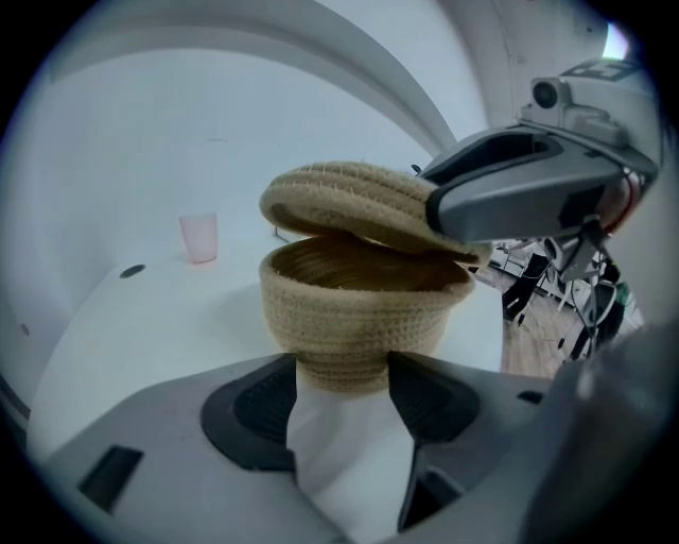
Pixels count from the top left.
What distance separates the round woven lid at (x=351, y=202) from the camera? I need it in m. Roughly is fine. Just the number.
0.06
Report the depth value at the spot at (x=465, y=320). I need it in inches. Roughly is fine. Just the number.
8
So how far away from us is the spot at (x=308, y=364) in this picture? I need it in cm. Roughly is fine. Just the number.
11
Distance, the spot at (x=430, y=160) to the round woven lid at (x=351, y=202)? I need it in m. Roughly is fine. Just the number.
1.39
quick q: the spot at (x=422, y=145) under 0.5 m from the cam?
no
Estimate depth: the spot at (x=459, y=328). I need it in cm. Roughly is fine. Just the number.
18
